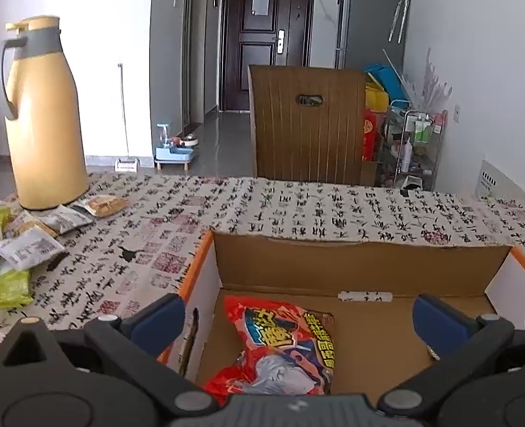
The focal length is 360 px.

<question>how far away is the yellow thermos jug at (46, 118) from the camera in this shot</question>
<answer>About 46.9 centimeters</answer>
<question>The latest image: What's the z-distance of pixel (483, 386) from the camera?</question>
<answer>About 5.4 centimeters</answer>
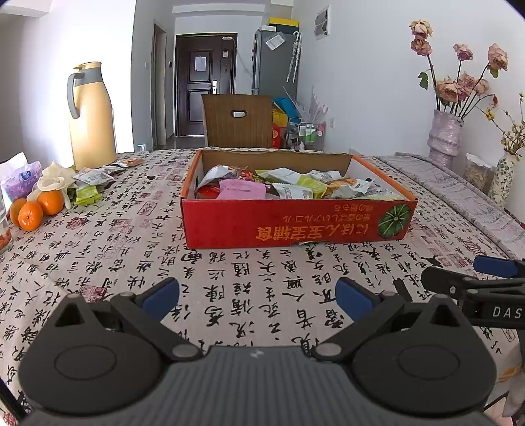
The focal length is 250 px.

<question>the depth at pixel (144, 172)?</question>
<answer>About 52.5 centimeters</answer>
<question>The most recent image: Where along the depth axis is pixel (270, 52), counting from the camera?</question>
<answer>About 252.8 centimeters</answer>
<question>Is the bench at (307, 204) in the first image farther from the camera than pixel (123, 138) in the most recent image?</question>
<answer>No</answer>
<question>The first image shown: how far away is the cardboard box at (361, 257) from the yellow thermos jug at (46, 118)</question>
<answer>About 49.2 centimeters</answer>
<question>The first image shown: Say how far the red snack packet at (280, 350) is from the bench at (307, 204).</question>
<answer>About 33.3 centimeters</answer>
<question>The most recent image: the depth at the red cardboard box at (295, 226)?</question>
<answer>About 29.1 centimeters</answer>
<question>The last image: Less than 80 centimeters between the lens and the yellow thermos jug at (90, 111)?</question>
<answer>Yes</answer>
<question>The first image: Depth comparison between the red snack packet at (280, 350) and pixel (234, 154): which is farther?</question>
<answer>Pixel (234, 154)</answer>
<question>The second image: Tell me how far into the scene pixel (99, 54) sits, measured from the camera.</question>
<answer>About 182.0 centimeters</answer>
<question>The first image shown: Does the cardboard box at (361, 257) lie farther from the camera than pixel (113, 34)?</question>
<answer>No</answer>
